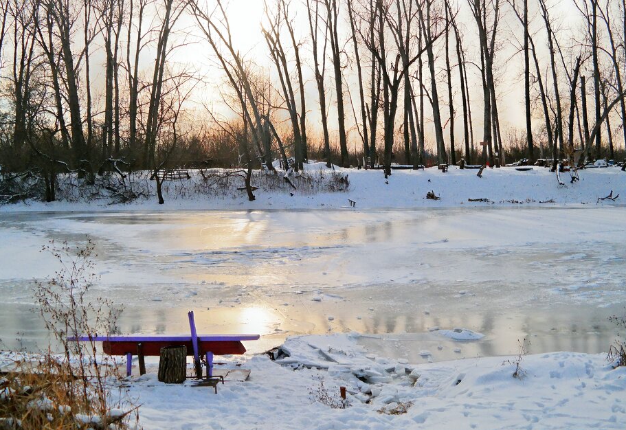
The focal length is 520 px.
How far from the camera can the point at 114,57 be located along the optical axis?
36.6 meters

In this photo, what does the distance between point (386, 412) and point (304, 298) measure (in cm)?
497

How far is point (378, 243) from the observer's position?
639 inches

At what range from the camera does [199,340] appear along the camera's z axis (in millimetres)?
6117

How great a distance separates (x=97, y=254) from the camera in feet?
48.2

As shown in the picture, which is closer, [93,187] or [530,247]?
[530,247]

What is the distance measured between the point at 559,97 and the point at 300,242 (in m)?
31.6

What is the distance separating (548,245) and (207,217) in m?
14.8

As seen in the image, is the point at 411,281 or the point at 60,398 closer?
the point at 60,398

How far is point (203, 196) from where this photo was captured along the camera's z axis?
3078 centimetres

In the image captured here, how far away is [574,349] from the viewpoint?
7.17 meters

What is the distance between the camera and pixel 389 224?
809 inches

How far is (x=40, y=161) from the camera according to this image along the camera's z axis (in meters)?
30.6

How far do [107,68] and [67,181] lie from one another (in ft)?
30.2

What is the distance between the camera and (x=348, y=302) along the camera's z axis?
32.8ft

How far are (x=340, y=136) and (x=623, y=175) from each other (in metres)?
18.3

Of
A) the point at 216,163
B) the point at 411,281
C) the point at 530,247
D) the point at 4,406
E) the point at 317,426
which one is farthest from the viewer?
the point at 216,163

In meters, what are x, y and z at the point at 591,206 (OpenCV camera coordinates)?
(14.26, -0.46, 27.01)

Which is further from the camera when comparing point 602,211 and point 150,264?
point 602,211

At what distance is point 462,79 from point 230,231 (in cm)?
2706

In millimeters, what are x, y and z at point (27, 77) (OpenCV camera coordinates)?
(-17765, -8538, 31638)

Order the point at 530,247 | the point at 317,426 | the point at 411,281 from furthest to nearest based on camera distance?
the point at 530,247
the point at 411,281
the point at 317,426

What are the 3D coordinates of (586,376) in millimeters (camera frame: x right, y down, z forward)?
(2996, 1763, 5835)
